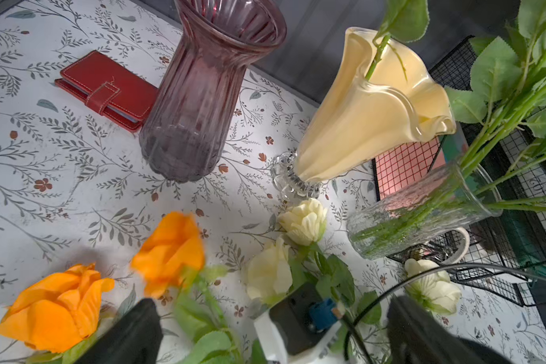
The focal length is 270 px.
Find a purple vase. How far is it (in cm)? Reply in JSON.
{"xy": [233, 23], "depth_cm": 25.3}
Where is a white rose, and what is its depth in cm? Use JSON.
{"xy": [305, 223], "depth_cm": 34.8}
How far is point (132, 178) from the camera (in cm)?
31.9
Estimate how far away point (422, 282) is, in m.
0.417
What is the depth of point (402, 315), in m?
0.085
